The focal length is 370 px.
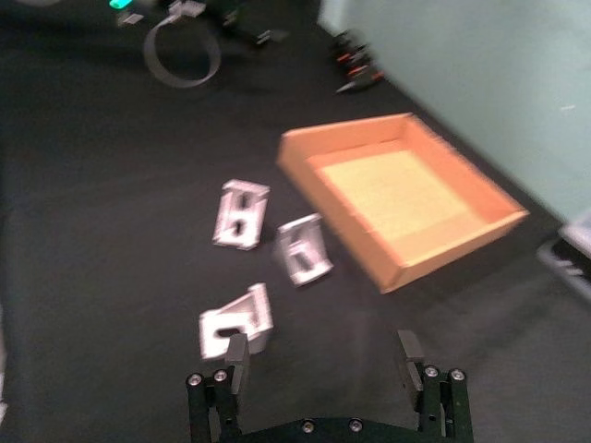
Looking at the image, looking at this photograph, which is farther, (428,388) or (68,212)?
(68,212)

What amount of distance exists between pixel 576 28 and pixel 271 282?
73.3 cm

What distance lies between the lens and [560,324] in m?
0.360

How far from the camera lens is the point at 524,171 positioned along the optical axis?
0.768m

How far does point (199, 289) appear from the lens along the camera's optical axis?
295mm

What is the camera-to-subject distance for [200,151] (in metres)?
0.410

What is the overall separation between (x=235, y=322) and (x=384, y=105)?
1.532 ft

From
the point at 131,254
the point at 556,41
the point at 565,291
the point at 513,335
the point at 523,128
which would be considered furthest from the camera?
the point at 523,128

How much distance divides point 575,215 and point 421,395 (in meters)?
0.769

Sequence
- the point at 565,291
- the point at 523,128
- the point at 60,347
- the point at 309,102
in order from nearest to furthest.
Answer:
the point at 60,347
the point at 565,291
the point at 309,102
the point at 523,128

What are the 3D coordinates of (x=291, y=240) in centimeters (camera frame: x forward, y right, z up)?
(32.9, -0.3, -1.6)

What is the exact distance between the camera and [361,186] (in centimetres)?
43.3

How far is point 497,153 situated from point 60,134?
32.45 inches

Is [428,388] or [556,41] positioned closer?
[428,388]

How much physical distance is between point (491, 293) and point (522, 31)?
622mm

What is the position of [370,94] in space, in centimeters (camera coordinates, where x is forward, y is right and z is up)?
(61.5, 12.9, 21.7)

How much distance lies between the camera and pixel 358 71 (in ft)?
1.993

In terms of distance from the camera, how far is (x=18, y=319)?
248mm

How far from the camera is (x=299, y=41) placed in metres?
0.705

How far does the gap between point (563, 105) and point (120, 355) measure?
2.708 ft

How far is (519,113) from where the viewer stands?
75.1cm

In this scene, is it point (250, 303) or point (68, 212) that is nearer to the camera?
point (250, 303)

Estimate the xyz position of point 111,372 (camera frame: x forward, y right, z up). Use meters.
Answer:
(0.239, -0.121, -0.099)
